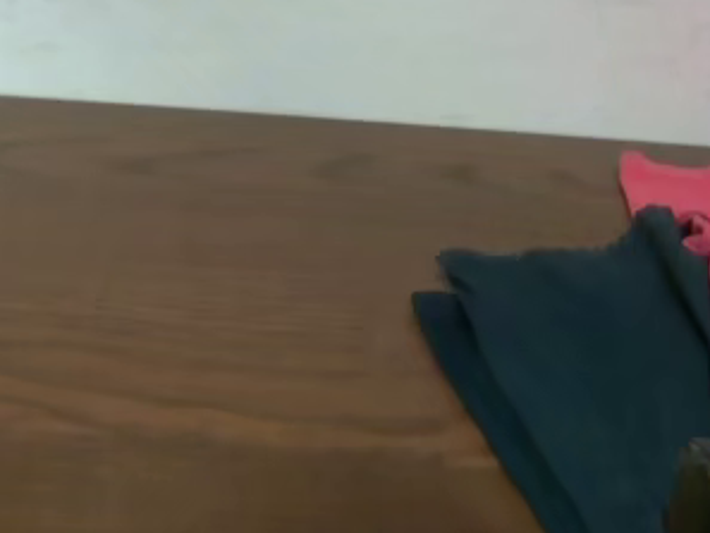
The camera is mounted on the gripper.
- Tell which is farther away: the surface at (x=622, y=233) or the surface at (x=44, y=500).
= surface at (x=622, y=233)
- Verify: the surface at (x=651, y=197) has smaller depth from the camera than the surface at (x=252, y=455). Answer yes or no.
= no
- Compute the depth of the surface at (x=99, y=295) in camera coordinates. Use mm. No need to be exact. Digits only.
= 389
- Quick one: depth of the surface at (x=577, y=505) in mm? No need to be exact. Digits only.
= 303
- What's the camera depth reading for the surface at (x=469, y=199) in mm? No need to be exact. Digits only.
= 508
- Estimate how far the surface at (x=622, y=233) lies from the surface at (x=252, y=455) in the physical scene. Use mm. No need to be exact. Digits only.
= 286
